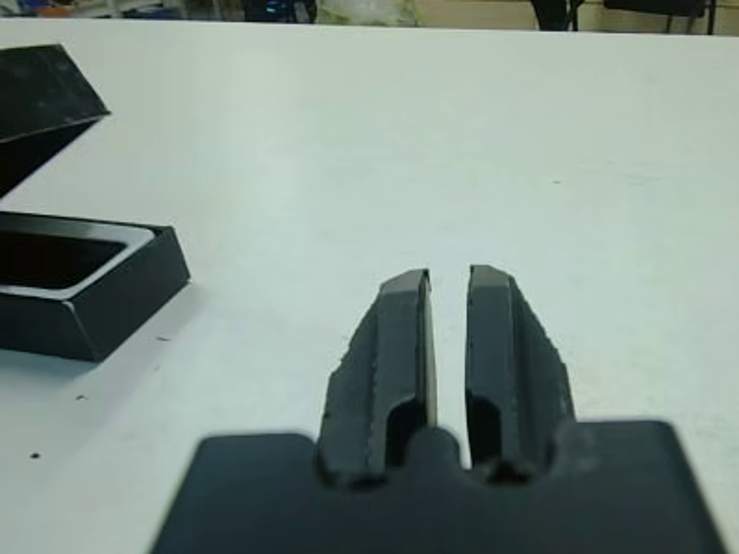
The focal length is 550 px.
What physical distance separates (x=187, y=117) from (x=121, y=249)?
229 millimetres

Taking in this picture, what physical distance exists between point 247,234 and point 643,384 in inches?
6.68

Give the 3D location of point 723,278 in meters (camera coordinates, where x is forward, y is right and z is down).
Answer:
(0.182, 0.126, 0.000)

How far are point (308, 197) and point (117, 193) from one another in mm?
98

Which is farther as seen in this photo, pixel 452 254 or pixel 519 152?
pixel 519 152

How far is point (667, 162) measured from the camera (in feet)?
0.89

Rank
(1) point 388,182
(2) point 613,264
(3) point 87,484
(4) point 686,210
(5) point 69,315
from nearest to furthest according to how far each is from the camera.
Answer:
(3) point 87,484, (5) point 69,315, (2) point 613,264, (4) point 686,210, (1) point 388,182

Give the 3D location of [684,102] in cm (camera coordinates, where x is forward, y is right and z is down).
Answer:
(35.6, 21.5, -12.0)

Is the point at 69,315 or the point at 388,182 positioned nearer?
the point at 69,315

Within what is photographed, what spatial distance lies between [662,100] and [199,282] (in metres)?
0.33

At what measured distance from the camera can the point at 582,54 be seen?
1.610ft

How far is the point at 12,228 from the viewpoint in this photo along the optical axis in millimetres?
214

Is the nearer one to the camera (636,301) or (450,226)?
(636,301)

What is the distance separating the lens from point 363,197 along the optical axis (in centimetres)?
26.7

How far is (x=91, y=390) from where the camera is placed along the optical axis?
16.8 cm

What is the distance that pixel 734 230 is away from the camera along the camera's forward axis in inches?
8.22

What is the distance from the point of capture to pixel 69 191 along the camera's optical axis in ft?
0.99

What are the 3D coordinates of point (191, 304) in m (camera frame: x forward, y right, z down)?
(0.202, -0.061, 0.010)

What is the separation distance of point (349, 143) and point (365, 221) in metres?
0.10

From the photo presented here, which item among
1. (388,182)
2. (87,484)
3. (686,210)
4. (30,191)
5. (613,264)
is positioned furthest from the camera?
(30,191)

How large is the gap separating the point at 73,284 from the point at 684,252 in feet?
0.69

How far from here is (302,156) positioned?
1.049ft

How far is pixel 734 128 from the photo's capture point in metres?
0.31
